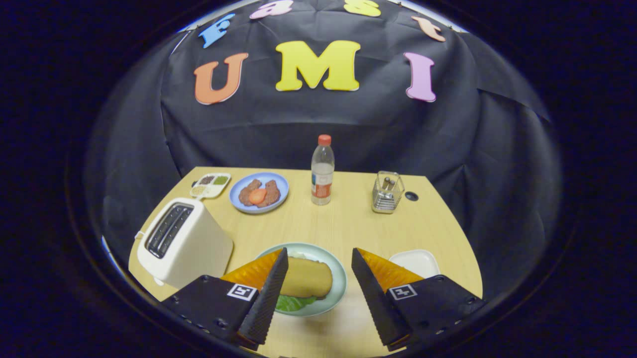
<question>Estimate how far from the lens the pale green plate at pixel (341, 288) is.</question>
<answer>approximately 25.1 centimeters</answer>
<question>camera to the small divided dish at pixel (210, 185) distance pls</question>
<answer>approximately 51.1 centimeters</answer>
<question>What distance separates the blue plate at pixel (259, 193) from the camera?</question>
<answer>approximately 48.8 centimeters</answer>
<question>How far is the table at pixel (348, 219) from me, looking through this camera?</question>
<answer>approximately 44.6 centimeters</answer>
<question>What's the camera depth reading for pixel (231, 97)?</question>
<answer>approximately 55.5 centimeters</answer>
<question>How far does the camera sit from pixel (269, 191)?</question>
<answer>approximately 51.0 centimeters</answer>
